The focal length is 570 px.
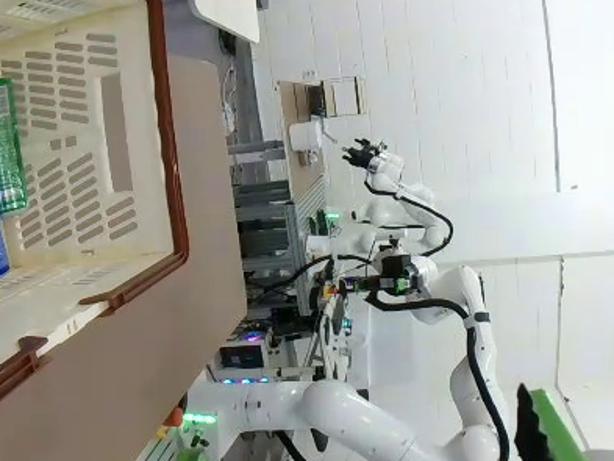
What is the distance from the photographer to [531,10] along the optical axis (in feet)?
13.270

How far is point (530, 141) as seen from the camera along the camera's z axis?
4327 mm

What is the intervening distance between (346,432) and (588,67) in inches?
160.74

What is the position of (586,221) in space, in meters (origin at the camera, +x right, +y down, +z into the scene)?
(2.349, -0.118, 4.395)

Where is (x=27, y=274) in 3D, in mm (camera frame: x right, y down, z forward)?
(-261, 36, 486)

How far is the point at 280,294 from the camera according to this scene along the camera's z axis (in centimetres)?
290.3

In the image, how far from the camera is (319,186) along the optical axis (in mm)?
3237

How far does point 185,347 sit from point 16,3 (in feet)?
2.291

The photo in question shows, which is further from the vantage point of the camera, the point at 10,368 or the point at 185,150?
the point at 185,150

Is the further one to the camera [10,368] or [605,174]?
[605,174]

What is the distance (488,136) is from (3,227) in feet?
14.144

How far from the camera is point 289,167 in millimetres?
2716

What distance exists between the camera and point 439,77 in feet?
14.216

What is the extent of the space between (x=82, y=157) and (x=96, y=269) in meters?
0.113

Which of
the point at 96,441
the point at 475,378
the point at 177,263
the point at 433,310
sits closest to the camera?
the point at 177,263

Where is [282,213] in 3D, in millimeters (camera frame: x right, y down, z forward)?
(-123, -86, 2800)

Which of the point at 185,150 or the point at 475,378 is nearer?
the point at 185,150

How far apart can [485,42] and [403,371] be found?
8.575 ft

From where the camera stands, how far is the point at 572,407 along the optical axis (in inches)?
177.64

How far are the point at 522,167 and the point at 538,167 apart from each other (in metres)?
0.132

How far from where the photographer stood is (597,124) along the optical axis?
4.174m

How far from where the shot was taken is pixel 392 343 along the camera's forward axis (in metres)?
3.891

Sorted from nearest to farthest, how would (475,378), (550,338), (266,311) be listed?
(475,378)
(266,311)
(550,338)
